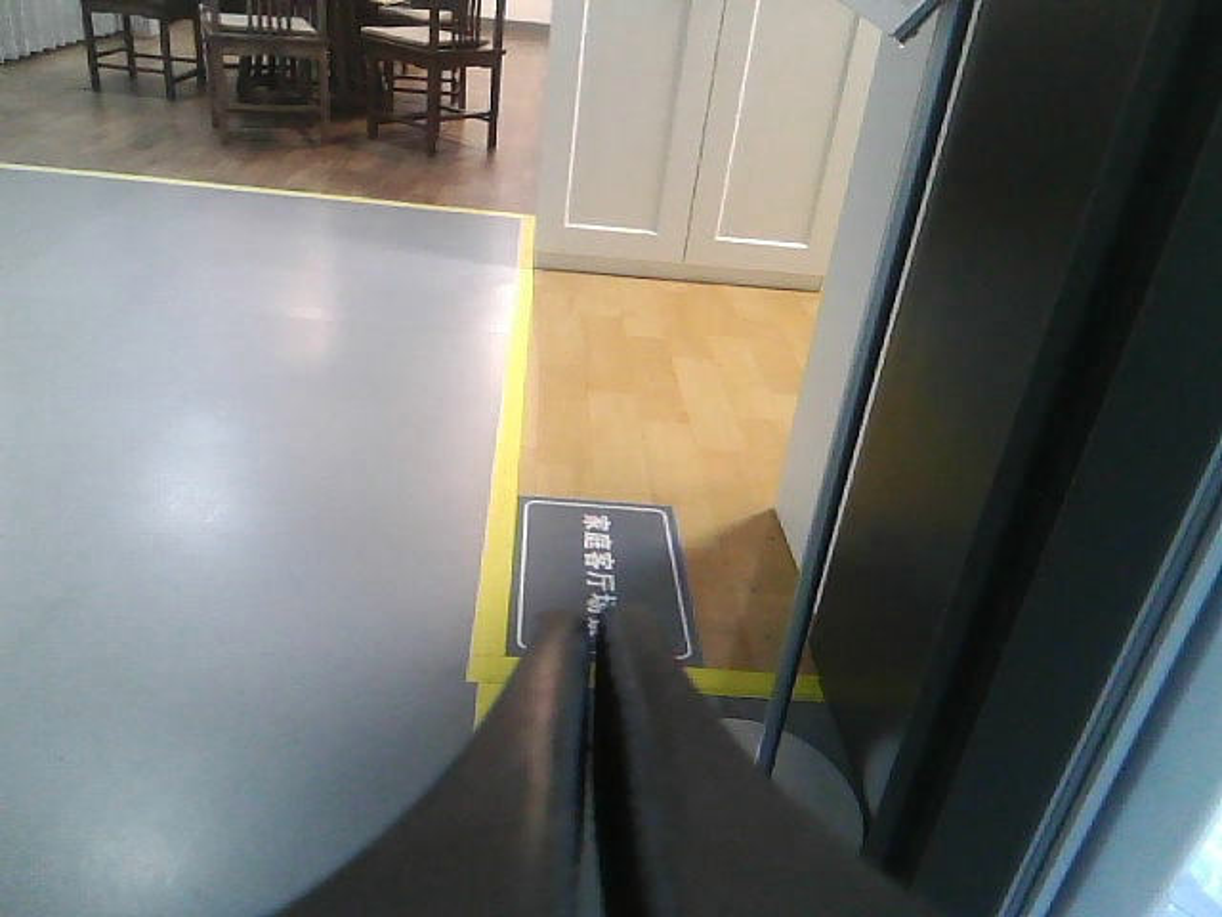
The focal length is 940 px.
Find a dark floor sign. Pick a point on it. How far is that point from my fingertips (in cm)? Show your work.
Where the fingertips would meet: at (592, 653), depth ≈ 12.0 cm
Dark floor sign: at (592, 558), depth ≈ 168.1 cm
Forward = object depth - fingertip depth = 168.1 - 12.0 = 156.1 cm
Right of the fingertips ≈ 0.4 cm
Down from the fingertips ≈ 22.2 cm
Distance = √(forward² + right² + down²) = √(156.1² + 0.4² + 22.2²) = 157.7 cm
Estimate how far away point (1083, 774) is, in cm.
36.7
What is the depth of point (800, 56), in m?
2.897
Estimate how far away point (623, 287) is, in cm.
291.7
